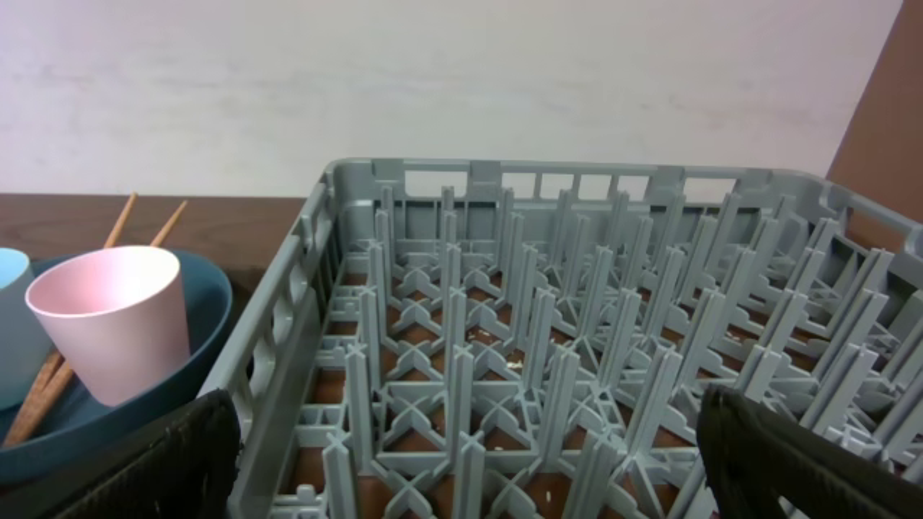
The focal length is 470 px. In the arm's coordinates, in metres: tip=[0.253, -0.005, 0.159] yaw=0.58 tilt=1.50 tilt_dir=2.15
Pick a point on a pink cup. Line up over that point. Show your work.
Pink cup: pixel (130, 323)
Where the gripper would land: below the image
Offset right in the image ≈ -0.182 m
Offset up in the image ≈ 0.141 m
Image right, in the arm's axes = (cos(yaw), sin(yaw)) = (cos(0.58), sin(0.58)) = (0.836, 0.548)
Image up, in the arm's axes = (-sin(yaw), cos(yaw)) = (-0.548, 0.836)
Move = offset right × image right + offset up × image up = -0.182 × (0.836, 0.548) + 0.141 × (-0.548, 0.836) = (-0.229, 0.018) m
Target = tip + move = (0.253, -0.005) + (-0.229, 0.018) = (0.024, 0.013) m
Distance to move = √((-0.229)² + 0.018²) = 0.230 m
Lined up before the move (within 0.02 m)? 0.230 ≥ 0.02, so no
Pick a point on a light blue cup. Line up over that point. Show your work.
Light blue cup: pixel (23, 338)
Where the gripper would land: below the image
Offset right in the image ≈ -0.262 m
Offset up in the image ≈ 0.154 m
Image right, in the arm's axes = (cos(yaw), sin(yaw)) = (cos(0.58), sin(0.58)) = (0.836, 0.548)
Image up, in the arm's axes = (-sin(yaw), cos(yaw)) = (-0.548, 0.836)
Move = offset right × image right + offset up × image up = -0.262 × (0.836, 0.548) + 0.154 × (-0.548, 0.836) = (-0.303, -0.015) m
Target = tip + move = (0.253, -0.005) + (-0.303, -0.015) = (-0.050, -0.020) m
Distance to move = √((-0.303)² + (-0.015)²) = 0.303 m
Lined up before the move (within 0.02 m)? 0.303 ≥ 0.02, so no
